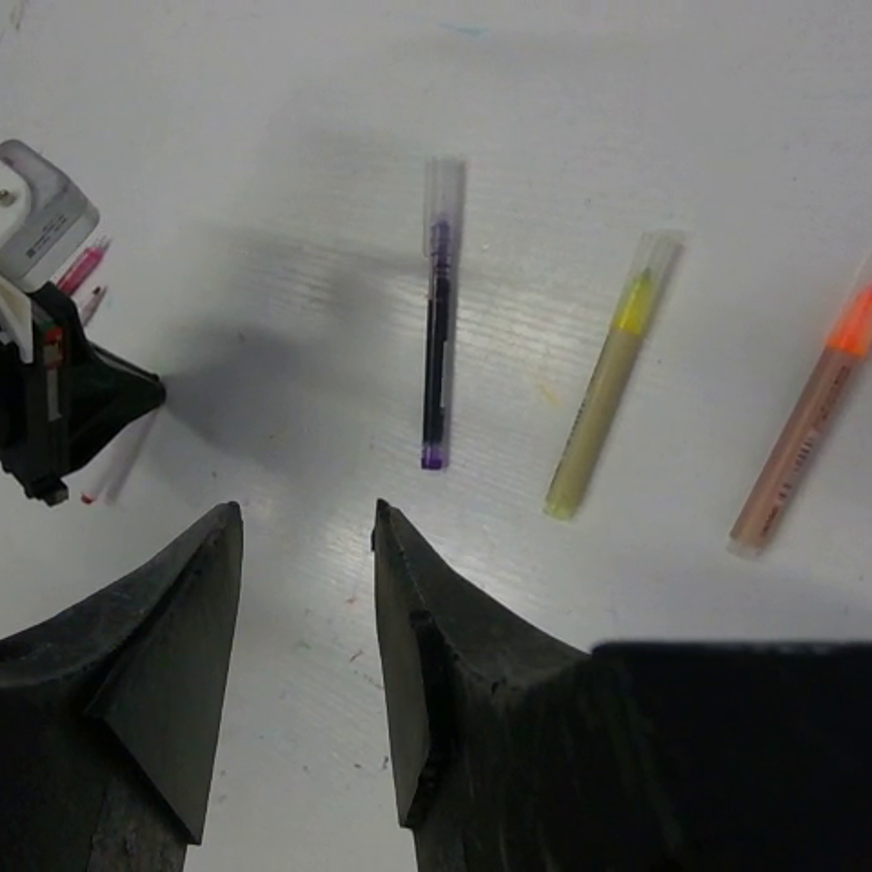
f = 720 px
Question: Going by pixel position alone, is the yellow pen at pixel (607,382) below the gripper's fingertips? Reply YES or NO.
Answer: NO.

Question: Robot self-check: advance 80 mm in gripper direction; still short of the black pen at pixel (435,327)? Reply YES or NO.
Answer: YES.

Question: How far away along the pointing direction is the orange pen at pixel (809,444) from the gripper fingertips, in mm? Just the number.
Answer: 79

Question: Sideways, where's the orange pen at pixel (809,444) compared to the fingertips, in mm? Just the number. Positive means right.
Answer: +176

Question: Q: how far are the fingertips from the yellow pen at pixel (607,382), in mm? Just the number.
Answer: 184

